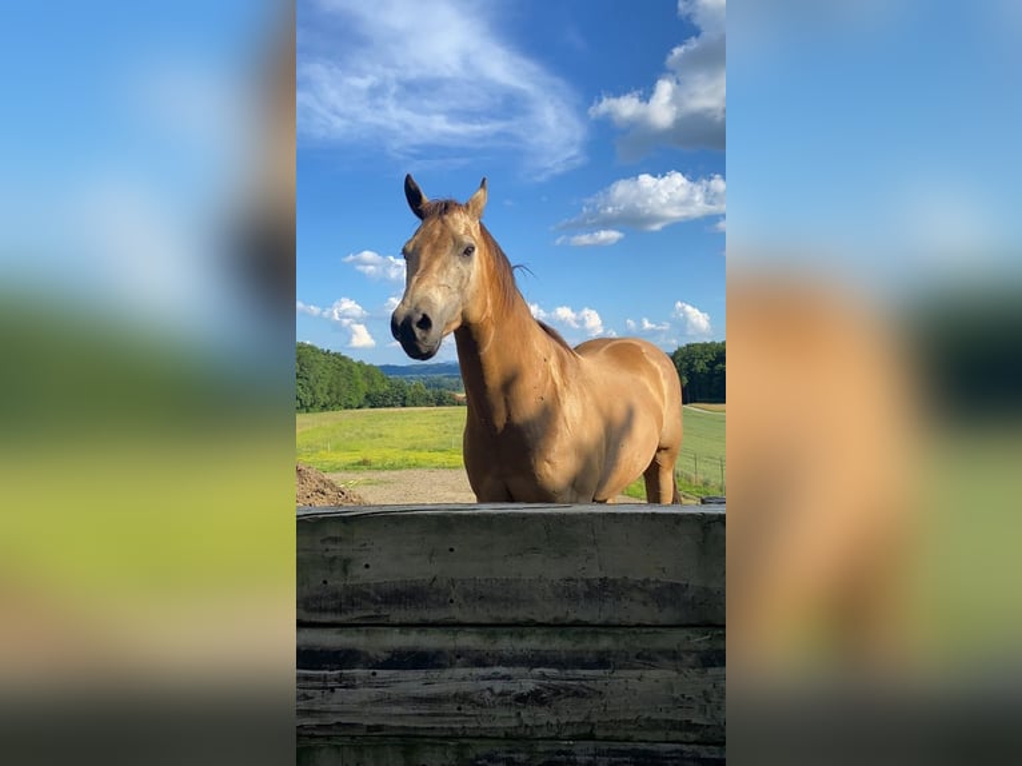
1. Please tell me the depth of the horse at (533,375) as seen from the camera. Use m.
3.1 meters
